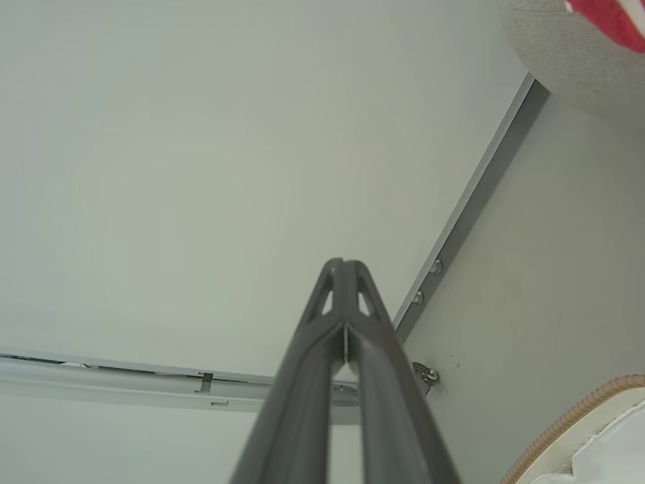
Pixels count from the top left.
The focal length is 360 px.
1. What's the range from the camera to the spot at pixel 129,60 in centimeters?
Depth: 51.8 centimetres.
2. Report the depth value at the spot at pixel 508,70. (in centimeters)
Maybe 59.6 centimetres.
3. I need to know which is nearer the camera, the spot at pixel 499,254 or the spot at pixel 404,310.
The spot at pixel 499,254 is nearer.
4. Please tell me the depth of the spot at pixel 8,34 as seen from the camera. (in centimeters)
The depth is 47.5 centimetres.
5. Distance of the spot at pixel 633,293 relative to the spot at pixel 22,397 in centimeters?
It comes to 106.4 centimetres.
